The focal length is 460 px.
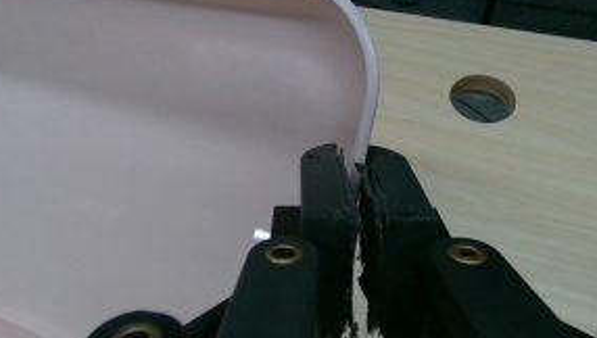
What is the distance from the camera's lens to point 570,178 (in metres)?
0.30

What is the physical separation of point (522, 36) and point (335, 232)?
37.4 cm

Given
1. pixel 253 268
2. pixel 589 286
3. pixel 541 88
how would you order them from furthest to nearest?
pixel 541 88 → pixel 589 286 → pixel 253 268

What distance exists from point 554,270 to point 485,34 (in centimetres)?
21.0

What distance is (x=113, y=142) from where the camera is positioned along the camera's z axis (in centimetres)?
17.8

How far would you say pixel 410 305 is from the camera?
7.9 cm

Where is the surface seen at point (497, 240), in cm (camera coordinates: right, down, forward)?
(12.7, 4.6, 28.6)

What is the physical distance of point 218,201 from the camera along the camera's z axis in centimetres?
16.5

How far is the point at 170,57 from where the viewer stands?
17.0cm

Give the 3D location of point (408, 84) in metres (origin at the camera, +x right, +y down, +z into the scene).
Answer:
(0.089, -0.068, 0.362)

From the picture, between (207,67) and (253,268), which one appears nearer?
(253,268)

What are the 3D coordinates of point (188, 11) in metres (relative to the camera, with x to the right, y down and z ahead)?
(-0.040, -0.058, 0.165)

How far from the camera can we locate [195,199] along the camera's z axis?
16.7 cm

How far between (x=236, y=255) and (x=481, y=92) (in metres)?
0.27

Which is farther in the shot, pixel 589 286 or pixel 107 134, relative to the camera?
pixel 589 286

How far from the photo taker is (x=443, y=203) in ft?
1.00

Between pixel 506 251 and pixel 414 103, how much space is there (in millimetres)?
130

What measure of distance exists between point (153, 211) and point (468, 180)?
222mm

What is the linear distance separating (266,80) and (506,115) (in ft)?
0.81

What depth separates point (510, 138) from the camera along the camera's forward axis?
0.33 metres

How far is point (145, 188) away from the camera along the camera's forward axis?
0.17 meters

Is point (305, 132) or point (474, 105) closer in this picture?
point (305, 132)

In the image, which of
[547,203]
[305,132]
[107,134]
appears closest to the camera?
[305,132]
